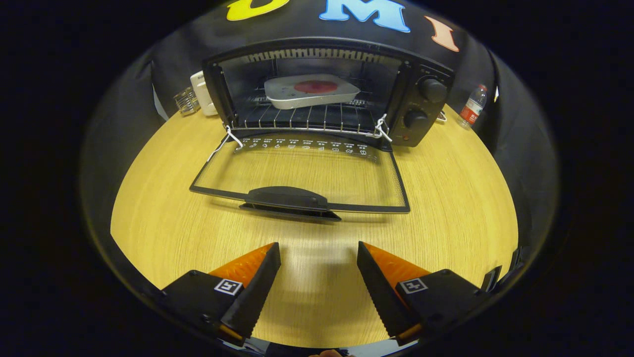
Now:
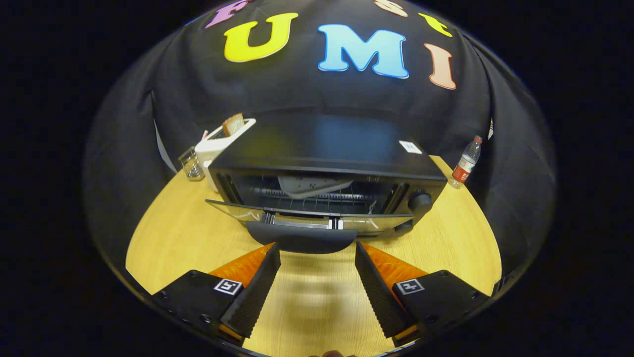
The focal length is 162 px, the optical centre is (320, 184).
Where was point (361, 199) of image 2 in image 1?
[365, 105]
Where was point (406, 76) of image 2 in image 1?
[408, 31]
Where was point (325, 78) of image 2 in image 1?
[326, 25]
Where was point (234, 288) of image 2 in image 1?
on the gripper
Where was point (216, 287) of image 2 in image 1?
on the gripper
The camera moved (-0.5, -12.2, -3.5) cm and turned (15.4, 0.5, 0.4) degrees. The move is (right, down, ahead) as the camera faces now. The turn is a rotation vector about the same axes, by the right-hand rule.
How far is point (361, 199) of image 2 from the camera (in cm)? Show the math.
In image 1: (365, 105)
Lens distortion: too large to triangulate
Depth ≈ 34.1 cm
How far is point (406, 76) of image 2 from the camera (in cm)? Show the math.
In image 1: (408, 31)
Lens distortion: too large to triangulate
Depth ≈ 45.0 cm
